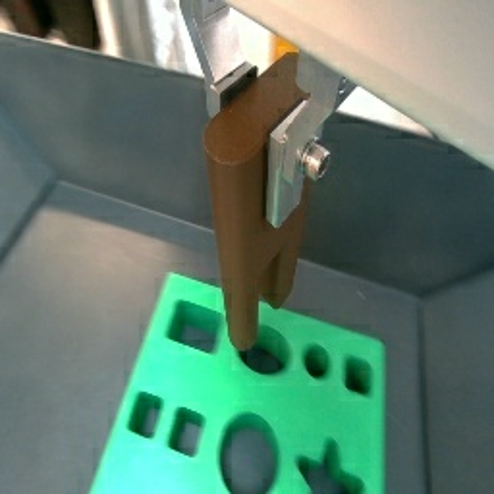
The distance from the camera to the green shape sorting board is 283mm.
